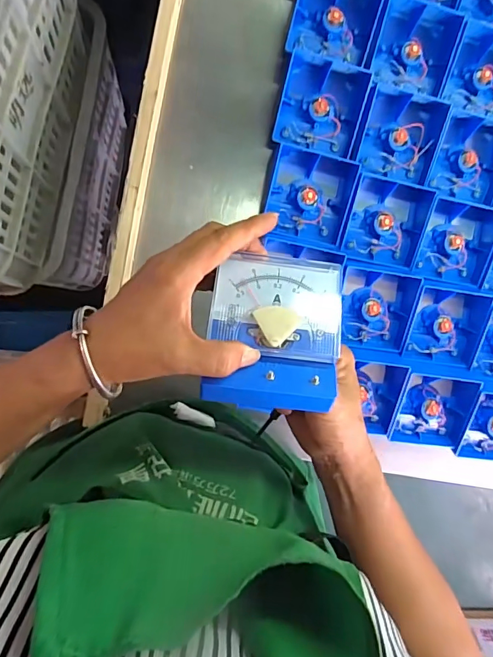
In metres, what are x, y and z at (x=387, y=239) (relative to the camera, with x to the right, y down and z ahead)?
(0.166, -0.105, 0.482)

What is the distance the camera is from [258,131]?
1.519 feet

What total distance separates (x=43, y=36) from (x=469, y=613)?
1851mm

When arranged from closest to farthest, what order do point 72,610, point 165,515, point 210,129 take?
point 72,610 → point 165,515 → point 210,129

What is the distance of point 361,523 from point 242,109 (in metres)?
0.426

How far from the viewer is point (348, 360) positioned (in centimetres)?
33.7

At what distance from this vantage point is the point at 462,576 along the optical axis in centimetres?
146.2

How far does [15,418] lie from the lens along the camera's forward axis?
26.8 centimetres

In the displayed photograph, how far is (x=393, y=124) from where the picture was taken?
472mm

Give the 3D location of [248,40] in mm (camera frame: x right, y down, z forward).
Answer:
(3, -324, 462)

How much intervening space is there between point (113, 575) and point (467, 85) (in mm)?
586

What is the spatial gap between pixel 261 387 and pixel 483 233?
39.2 centimetres

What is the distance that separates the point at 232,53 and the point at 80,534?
1.587 ft

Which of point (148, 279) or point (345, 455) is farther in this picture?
point (345, 455)

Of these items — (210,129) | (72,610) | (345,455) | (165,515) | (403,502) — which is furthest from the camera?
(403,502)

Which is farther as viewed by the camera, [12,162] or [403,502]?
[403,502]

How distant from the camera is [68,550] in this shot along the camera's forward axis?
0.189 meters

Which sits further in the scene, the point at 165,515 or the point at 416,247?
the point at 416,247

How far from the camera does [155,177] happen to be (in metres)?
0.475

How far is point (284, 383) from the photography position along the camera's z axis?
0.920 ft

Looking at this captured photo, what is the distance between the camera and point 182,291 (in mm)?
257

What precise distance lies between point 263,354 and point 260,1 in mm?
423

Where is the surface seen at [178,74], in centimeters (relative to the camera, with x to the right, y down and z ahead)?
(-7.4, -28.3, 46.4)
